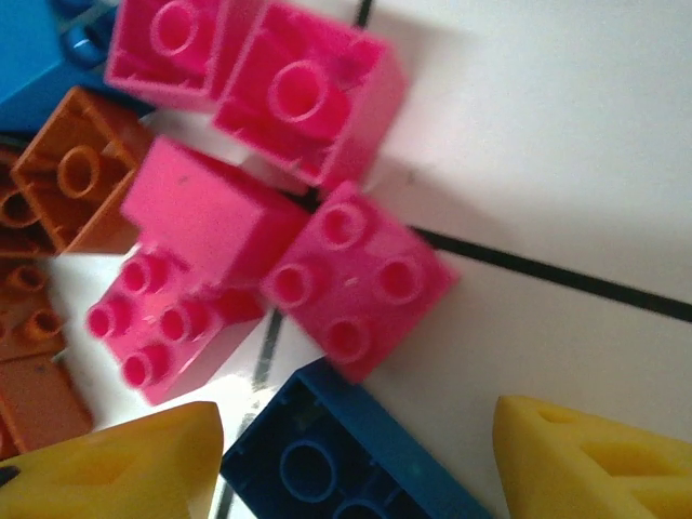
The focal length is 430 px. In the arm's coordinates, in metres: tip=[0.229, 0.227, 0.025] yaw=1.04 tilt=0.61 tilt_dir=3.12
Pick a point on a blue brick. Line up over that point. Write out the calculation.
Blue brick: pixel (324, 471)
Going straight down, the gripper lands at: (355, 421)
Offset right in the picture ≈ -0.009 m
Offset up in the picture ≈ -0.013 m
Picture right, in the arm's axes = (cos(yaw), sin(yaw)) = (cos(1.04), sin(1.04)) = (0.506, 0.862)
Picture up, in the arm's axes = (-sin(yaw), cos(yaw)) = (-0.862, 0.506)
Move = offset right × picture right + offset up × picture up = -0.009 × (0.506, 0.862) + (-0.013) × (-0.862, 0.506) = (0.007, -0.014) m
Target = tip + move = (0.229, 0.227) + (0.007, -0.014) = (0.236, 0.213) m
Length of the move = √(0.007² + (-0.014)²) = 0.016 m
Lined up already (within 0.02 m)? 0.016 < 0.02, so yes
